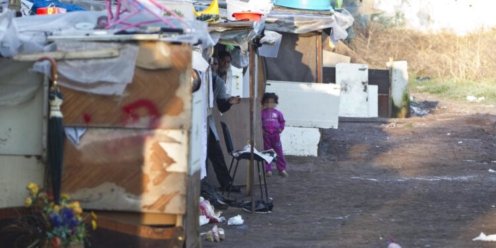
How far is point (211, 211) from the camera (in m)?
17.47
